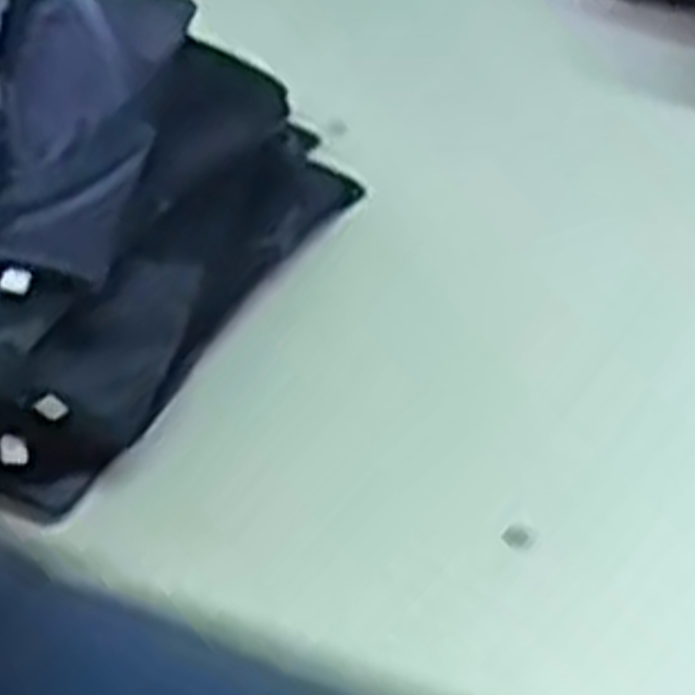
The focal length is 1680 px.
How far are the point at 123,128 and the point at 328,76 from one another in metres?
0.206

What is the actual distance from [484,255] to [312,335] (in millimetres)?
103

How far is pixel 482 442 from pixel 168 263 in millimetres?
160

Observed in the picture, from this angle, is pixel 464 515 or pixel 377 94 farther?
pixel 377 94

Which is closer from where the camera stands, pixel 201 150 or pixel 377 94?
pixel 201 150

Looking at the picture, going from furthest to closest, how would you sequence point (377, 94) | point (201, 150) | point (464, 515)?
point (377, 94), point (201, 150), point (464, 515)

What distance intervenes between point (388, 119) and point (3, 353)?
0.332 meters

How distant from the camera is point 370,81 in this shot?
979 millimetres

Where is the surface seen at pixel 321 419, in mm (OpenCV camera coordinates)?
(-11, 32, 735)

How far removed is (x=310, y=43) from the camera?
1004 mm

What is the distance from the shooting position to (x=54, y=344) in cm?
71.1

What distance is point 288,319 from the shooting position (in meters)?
0.800

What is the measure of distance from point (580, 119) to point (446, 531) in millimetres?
340

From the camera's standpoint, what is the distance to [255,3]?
1.034m

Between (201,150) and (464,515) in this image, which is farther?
(201,150)

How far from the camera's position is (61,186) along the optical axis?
0.761 meters

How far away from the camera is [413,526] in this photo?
691mm

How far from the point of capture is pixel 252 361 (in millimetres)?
773

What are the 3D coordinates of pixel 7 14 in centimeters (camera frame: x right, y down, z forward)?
(-18.2, -17.8, 88.8)

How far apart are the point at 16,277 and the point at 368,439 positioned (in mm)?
166

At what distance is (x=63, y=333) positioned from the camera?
0.716 meters

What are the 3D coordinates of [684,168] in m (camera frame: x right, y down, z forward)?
(0.180, -0.096, 0.908)

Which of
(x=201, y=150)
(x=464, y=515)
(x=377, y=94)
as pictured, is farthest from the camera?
(x=377, y=94)
